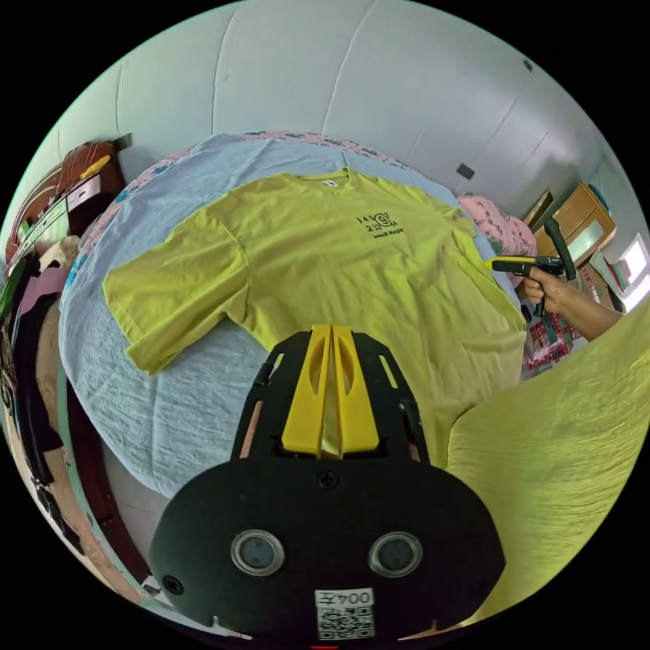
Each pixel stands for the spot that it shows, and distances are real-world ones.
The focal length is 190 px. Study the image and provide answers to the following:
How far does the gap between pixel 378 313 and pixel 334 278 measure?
0.083 m

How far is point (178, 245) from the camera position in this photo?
0.753 feet

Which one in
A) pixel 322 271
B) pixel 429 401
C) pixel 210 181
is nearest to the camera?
pixel 429 401

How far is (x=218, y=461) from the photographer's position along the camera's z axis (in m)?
0.152

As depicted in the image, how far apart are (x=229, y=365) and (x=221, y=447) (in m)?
0.092

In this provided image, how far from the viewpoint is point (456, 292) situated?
0.340 m

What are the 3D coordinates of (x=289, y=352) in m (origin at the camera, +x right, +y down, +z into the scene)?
(-0.020, 0.011, 0.097)

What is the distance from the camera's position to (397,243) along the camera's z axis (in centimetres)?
35.2

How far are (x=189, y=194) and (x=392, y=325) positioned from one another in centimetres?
50.3

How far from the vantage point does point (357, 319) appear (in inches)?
10.08

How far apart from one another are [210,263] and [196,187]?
0.981 ft

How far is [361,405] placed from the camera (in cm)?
7.3

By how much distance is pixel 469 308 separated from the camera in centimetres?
33.3

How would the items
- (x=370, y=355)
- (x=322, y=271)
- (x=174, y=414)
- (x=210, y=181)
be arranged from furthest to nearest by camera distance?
(x=210, y=181) → (x=322, y=271) → (x=174, y=414) → (x=370, y=355)

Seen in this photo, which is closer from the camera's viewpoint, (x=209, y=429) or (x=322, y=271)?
(x=209, y=429)

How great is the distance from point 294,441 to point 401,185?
75.8cm

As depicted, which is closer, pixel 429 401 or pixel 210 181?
pixel 429 401

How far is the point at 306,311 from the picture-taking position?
0.802ft

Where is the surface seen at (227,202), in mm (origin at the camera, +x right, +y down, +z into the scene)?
(-192, -241, 285)

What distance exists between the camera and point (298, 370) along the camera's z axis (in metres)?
0.087

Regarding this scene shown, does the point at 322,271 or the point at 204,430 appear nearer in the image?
the point at 204,430

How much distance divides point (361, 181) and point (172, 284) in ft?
1.772

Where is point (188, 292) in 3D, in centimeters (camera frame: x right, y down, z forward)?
(-18.7, -5.0, 21.3)
